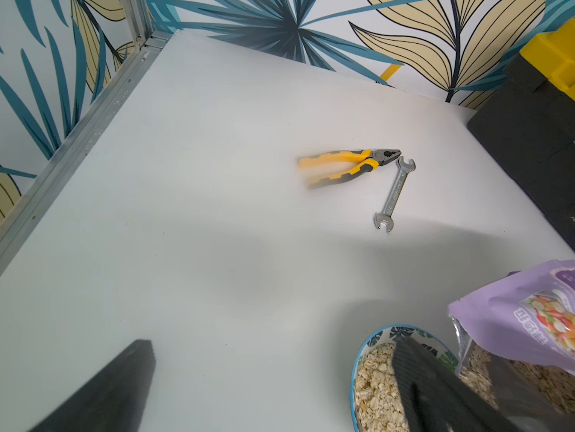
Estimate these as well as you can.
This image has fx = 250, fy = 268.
How far apart are the fingertips and the leaf-patterned breakfast bowl at (389, 333)? Answer in inches. Answer: 8.0
How far laterally do the gripper fingers have to travel to be aligned with the lilac pouch at (554, 315)? Answer in inches. Answer: right by 7.4
Still short of the steel wrench at (406, 167) after the jaws advance 10 inches straight ahead? Answer: yep
Is the steel wrench at (406, 167) positioned to the left or right of the gripper in this frame? Answer: right
